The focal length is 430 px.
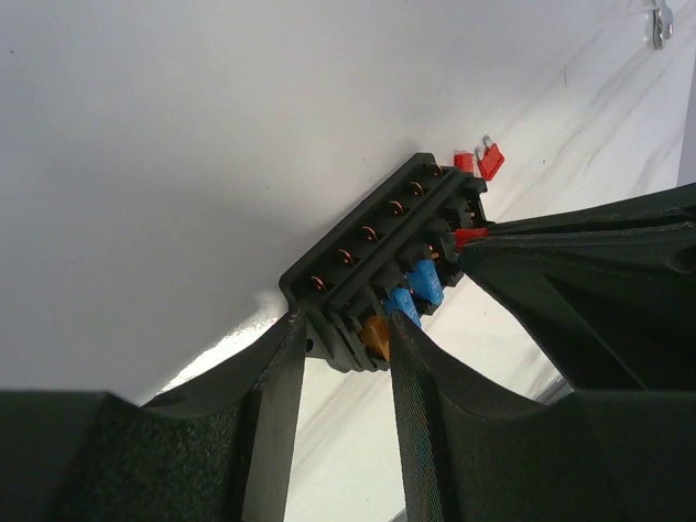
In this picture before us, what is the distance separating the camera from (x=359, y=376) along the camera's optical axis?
19.8 cm

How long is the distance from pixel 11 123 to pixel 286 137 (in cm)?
7.8

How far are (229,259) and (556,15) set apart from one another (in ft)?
0.849

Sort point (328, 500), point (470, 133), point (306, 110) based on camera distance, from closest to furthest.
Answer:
point (306, 110) < point (328, 500) < point (470, 133)

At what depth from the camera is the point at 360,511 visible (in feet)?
0.707

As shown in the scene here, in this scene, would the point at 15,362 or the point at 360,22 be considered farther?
the point at 360,22

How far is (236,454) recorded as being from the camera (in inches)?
2.86

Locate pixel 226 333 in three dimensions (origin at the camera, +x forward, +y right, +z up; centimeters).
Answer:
(14.8, -4.2, -2.5)

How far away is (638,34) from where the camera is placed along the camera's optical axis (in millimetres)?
363

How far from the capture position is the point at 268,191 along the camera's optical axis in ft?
0.493

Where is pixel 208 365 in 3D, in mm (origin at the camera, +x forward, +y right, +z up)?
(146, -47, -35)

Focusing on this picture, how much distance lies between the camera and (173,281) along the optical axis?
0.436ft

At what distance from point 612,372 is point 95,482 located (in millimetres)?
137

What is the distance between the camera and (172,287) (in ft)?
0.436

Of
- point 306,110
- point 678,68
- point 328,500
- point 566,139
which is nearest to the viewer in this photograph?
point 306,110

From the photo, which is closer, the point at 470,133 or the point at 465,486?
the point at 465,486

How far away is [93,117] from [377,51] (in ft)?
0.362

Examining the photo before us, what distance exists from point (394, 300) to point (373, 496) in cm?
12.6

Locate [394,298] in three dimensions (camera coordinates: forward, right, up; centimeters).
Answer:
(15.5, 1.7, -1.4)

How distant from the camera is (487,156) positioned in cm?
23.5

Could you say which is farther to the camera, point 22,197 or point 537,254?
point 537,254

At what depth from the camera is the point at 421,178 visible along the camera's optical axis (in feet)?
0.620

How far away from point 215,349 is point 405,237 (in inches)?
3.17
